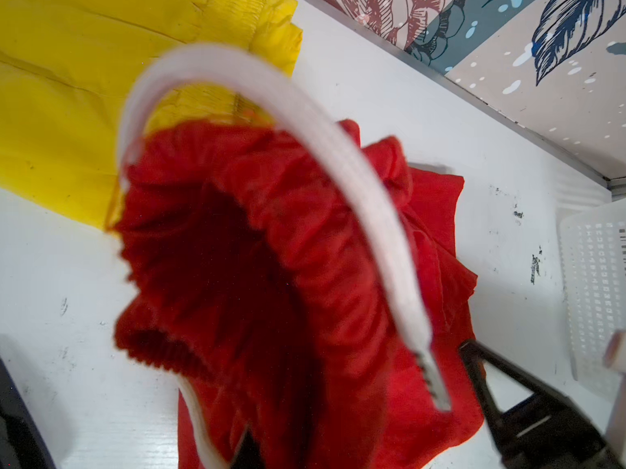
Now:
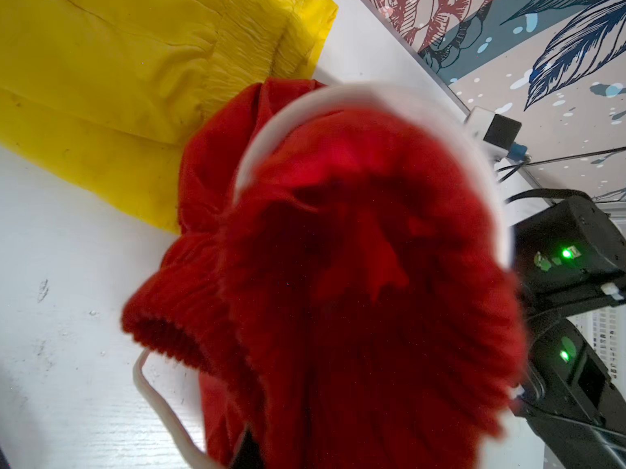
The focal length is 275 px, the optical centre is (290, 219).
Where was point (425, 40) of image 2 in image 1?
[408, 37]
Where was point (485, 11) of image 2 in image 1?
out of view
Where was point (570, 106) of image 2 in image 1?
[589, 72]
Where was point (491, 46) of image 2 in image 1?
[479, 29]
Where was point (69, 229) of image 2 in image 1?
[80, 256]
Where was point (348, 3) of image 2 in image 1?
[317, 23]
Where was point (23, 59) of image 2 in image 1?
[31, 133]
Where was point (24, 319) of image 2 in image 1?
[51, 330]
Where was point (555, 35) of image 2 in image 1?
[547, 5]
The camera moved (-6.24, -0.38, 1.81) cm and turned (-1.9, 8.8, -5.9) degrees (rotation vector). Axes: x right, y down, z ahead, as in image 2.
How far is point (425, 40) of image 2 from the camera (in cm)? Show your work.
Match in image 1: (408, 37)
Lens distortion: small, but non-square pixels can throw off triangulation
Depth by eye ≈ 41.2 cm
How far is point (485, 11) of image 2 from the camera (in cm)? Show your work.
Match in image 1: out of view, so can't triangulate
Depth by eye ≈ 36.2 cm
